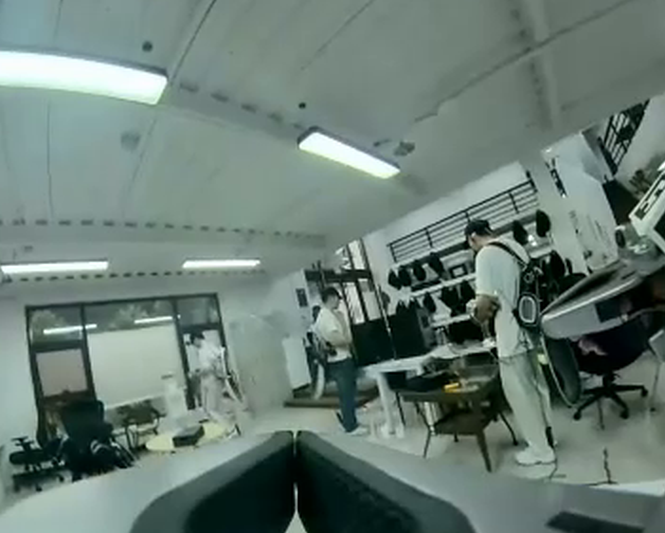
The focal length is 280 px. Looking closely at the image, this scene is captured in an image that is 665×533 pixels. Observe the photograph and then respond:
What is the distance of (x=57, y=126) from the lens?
132.9 cm

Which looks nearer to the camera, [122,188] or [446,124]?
[122,188]

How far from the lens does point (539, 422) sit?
61.31 inches

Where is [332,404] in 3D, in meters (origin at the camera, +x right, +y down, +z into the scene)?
(0.039, 2.217, 4.299)

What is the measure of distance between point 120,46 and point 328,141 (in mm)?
1466

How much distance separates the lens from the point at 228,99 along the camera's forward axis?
1.778m

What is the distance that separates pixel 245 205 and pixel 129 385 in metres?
3.627

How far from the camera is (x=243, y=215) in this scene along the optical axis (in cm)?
351.4

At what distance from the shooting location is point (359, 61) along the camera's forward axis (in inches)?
70.55

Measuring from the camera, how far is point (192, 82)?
1.540 metres

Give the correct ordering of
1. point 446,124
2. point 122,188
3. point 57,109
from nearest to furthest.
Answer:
point 57,109 → point 122,188 → point 446,124

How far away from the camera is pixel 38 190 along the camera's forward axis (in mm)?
1715

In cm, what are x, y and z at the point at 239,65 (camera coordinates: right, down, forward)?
(-54.1, -127.8, 155.5)

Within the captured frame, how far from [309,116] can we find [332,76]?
0.407 m

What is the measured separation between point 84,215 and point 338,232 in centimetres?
375.1

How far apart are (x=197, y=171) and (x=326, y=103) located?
1.297 meters

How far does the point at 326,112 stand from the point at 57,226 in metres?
2.918

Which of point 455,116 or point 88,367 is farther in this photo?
point 88,367

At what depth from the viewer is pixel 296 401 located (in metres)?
4.942

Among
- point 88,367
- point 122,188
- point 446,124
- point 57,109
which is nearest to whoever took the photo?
point 57,109

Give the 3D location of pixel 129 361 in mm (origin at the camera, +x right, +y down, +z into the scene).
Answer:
(-3421, 1592, 3966)

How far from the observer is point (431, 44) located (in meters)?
1.755

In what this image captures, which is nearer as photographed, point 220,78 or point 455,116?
point 220,78
